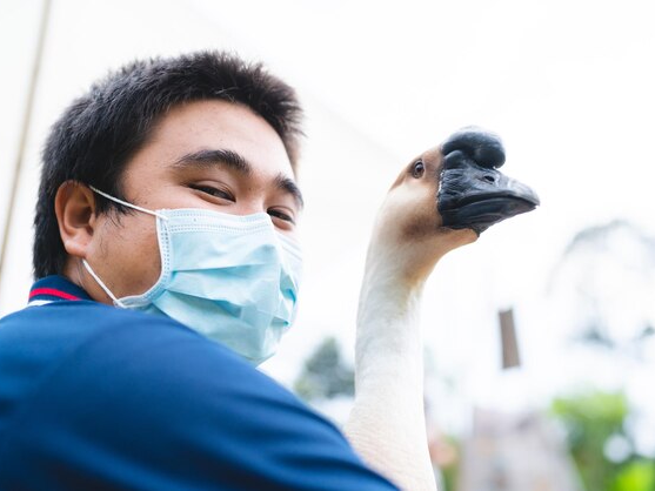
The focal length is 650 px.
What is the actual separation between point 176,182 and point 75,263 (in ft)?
0.75

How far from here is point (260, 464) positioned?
545 millimetres

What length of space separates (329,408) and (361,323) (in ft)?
20.0

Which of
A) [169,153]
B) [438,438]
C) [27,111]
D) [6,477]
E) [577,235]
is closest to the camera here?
[6,477]

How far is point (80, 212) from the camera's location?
1158 mm

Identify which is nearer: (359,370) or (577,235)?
(359,370)

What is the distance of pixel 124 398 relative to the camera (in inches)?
22.2

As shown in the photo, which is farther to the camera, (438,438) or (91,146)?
(438,438)

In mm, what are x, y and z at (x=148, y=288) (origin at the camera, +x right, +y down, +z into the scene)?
(-293, 70, 1063)

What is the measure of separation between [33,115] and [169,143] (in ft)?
3.49

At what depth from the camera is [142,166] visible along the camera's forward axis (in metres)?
1.12

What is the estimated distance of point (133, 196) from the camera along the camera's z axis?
1.10m

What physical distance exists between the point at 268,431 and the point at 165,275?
0.55m

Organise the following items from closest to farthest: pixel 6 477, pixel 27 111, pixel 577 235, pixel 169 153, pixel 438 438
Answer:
pixel 6 477, pixel 169 153, pixel 27 111, pixel 438 438, pixel 577 235

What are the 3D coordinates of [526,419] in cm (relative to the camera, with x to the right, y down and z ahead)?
(242, 212, 799)

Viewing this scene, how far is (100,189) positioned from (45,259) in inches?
7.4

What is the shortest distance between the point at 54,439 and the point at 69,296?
457 millimetres

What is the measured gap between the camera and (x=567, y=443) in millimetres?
16689

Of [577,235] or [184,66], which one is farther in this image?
[577,235]

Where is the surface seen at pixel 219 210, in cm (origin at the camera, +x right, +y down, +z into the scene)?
(-19, -6, 112)

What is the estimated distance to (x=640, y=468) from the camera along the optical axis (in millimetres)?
14140

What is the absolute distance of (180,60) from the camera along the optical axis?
1.32 meters

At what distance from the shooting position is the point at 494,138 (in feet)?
4.09
